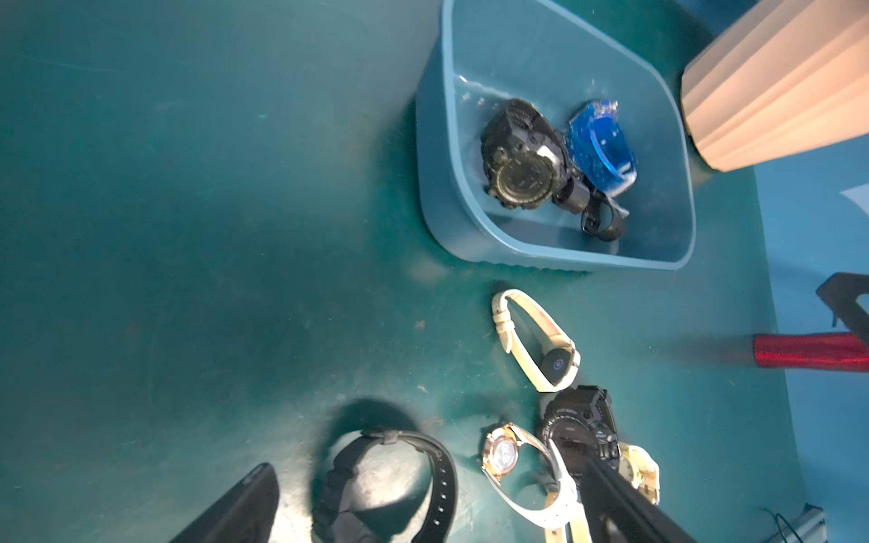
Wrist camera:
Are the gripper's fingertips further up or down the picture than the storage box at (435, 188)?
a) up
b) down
b)
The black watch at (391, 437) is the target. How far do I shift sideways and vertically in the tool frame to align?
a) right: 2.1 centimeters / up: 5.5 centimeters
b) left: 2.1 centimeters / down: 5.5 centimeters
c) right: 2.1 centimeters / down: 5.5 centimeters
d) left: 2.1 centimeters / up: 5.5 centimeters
b)
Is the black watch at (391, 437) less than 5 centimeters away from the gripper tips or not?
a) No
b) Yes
a)
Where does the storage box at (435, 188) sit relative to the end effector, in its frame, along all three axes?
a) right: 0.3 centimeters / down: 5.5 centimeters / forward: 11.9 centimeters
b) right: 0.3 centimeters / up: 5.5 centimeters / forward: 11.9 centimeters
b)
